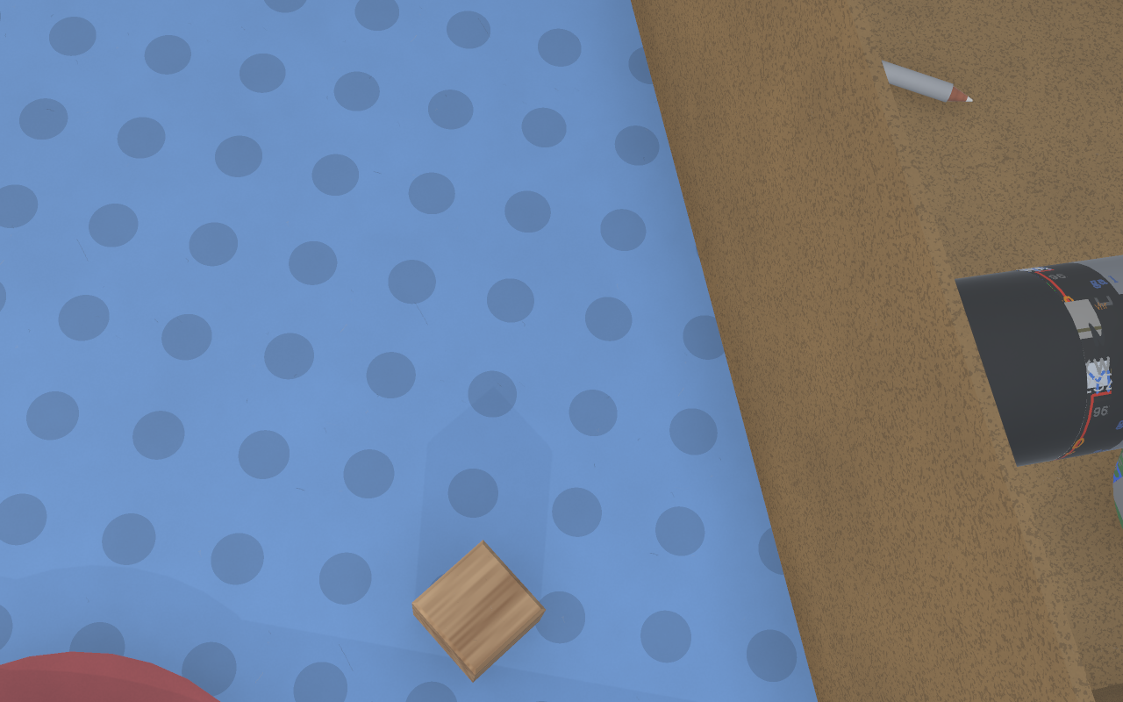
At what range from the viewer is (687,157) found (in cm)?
59.0

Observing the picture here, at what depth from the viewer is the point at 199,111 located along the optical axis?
1.967 ft

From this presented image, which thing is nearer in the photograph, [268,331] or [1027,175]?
[268,331]

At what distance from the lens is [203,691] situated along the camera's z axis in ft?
1.627

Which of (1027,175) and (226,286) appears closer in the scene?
(226,286)

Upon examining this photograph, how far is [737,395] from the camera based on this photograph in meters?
0.575

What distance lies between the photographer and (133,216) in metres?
0.579

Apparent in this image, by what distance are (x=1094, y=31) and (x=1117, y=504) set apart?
25.5 cm

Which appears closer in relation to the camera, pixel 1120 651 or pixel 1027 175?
pixel 1120 651

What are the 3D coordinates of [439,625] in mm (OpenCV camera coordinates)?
(-47, 107, 494)

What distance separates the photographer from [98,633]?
0.517 metres

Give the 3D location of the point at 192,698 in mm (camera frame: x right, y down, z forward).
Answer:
(-144, 136, 495)

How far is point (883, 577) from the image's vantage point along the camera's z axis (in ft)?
1.438

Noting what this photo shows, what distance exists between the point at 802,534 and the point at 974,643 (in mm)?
143

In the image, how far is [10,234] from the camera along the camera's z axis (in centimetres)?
57.0

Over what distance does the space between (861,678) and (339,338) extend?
26.5 cm

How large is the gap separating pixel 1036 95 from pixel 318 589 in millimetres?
427

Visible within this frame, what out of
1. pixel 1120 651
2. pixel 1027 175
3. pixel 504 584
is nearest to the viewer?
pixel 504 584

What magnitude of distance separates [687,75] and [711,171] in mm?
47

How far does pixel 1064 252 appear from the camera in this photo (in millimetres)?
614

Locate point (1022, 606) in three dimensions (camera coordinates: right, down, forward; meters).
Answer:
(0.125, 0.069, 0.344)

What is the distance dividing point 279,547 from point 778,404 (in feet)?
0.714

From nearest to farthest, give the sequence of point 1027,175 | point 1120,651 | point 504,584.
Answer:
1. point 504,584
2. point 1120,651
3. point 1027,175
